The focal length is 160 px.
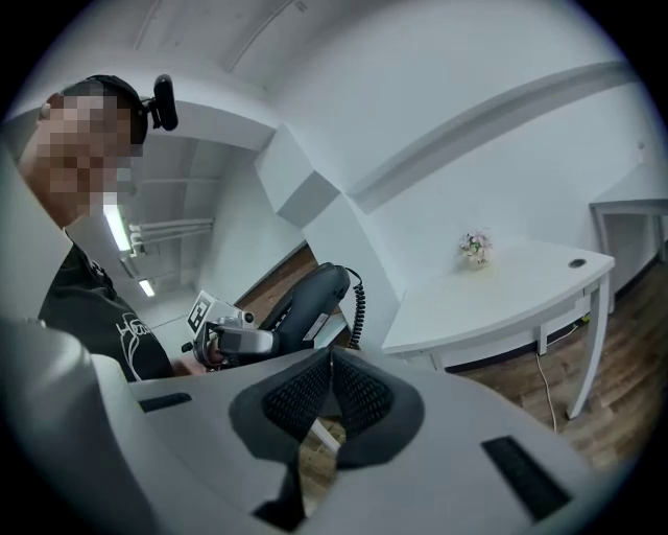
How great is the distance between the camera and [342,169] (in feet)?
2.741

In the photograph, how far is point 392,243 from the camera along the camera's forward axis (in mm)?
936

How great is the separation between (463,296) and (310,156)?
1.000m

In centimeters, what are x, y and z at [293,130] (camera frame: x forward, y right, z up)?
(78.8, -25.1, 86.0)

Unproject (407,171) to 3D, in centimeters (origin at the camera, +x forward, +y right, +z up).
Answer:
(78.7, 42.7, 55.5)

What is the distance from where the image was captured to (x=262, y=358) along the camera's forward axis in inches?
5.75

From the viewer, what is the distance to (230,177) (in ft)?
5.250

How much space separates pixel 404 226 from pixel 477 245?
414 mm

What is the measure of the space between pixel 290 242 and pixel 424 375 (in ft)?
4.206

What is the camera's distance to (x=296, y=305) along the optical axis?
0.566ft

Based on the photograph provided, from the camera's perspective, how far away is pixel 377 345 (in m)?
0.935

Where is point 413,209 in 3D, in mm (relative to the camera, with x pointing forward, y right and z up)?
(824, 460, 335)

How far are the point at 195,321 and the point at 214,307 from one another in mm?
43

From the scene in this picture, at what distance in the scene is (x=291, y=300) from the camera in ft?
0.585

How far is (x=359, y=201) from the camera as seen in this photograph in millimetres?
968

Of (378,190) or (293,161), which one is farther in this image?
(378,190)

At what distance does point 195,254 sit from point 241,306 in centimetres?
188.3

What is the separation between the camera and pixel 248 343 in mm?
147

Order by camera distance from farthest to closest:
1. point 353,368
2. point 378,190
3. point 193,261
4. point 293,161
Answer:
point 193,261, point 378,190, point 293,161, point 353,368

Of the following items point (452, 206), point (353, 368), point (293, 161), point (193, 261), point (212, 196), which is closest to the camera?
point (353, 368)

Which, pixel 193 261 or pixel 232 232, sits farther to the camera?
pixel 193 261

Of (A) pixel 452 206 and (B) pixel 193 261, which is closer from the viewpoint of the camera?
(A) pixel 452 206

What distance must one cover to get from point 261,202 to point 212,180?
3.937ft
